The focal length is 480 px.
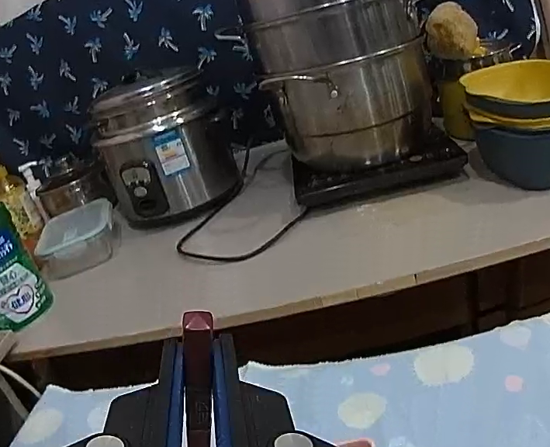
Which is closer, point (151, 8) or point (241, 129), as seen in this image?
point (151, 8)

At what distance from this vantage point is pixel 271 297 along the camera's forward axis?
1.892 feet

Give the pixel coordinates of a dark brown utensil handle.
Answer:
(199, 334)

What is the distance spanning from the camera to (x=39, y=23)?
948 mm

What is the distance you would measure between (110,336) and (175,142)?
358 millimetres

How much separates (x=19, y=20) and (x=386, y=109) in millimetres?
854

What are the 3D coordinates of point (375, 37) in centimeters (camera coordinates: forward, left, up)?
(63.8, -14.9, 26.1)

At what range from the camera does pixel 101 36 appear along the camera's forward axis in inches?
38.27

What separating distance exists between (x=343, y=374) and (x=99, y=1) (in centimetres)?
91.4

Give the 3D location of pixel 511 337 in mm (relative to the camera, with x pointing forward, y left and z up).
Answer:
(435, -242, -111)

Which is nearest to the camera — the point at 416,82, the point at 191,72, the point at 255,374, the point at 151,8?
the point at 255,374

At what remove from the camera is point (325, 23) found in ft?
2.051

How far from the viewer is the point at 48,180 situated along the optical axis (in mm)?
1021

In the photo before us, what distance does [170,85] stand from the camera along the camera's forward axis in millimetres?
788

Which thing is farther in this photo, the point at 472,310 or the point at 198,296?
the point at 472,310

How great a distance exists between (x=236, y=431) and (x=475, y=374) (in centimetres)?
39.3

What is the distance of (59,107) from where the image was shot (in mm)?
1059

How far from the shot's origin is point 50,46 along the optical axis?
97.8 centimetres
